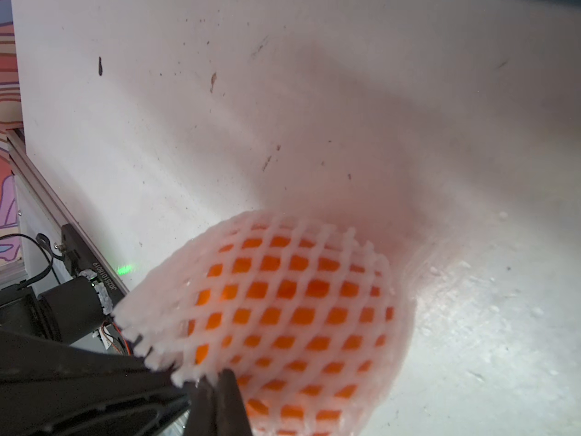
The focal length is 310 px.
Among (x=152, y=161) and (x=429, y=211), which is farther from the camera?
(x=152, y=161)

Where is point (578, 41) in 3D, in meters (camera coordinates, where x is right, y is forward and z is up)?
(0.079, 0.109, 0.047)

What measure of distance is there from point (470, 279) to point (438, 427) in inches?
2.89

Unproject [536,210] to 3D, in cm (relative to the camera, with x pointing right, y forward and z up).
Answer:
(7.9, 12.5, 0.3)

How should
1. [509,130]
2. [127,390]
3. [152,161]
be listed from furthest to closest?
1. [152,161]
2. [509,130]
3. [127,390]

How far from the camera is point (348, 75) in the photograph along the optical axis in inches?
5.50

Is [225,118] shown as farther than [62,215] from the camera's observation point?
No

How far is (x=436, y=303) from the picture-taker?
0.150 meters

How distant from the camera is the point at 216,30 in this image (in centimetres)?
16.5

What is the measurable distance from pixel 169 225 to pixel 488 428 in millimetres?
212

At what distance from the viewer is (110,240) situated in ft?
0.996

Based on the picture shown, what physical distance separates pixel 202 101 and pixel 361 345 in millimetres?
151

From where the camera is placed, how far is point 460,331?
0.488 ft

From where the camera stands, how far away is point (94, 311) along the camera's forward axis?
31.2cm

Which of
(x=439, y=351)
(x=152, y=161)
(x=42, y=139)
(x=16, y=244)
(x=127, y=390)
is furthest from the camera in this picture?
(x=16, y=244)

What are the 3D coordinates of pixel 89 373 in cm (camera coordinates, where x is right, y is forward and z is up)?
(-6.8, 9.3, -4.9)

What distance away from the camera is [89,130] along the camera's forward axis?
267 mm

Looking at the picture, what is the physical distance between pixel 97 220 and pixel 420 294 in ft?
1.031

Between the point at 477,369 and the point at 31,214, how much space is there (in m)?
0.572

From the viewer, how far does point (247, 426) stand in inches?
2.81

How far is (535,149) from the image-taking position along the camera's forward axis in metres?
0.120

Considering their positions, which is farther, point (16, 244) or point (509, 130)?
point (16, 244)
